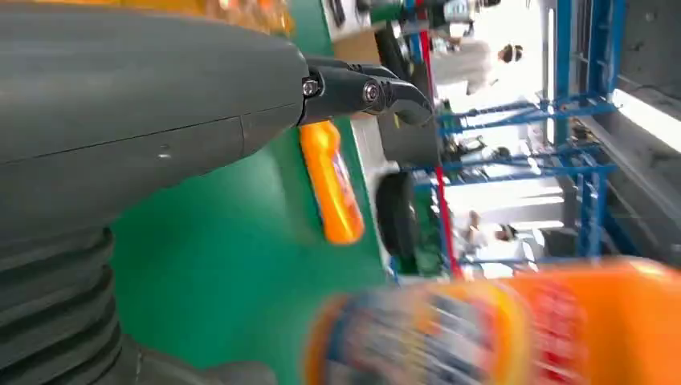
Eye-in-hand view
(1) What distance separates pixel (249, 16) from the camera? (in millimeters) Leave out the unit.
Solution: 476
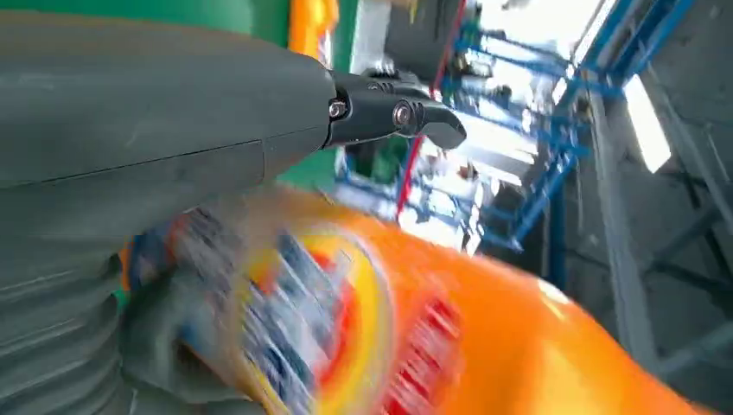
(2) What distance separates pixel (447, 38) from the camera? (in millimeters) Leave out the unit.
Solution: 919
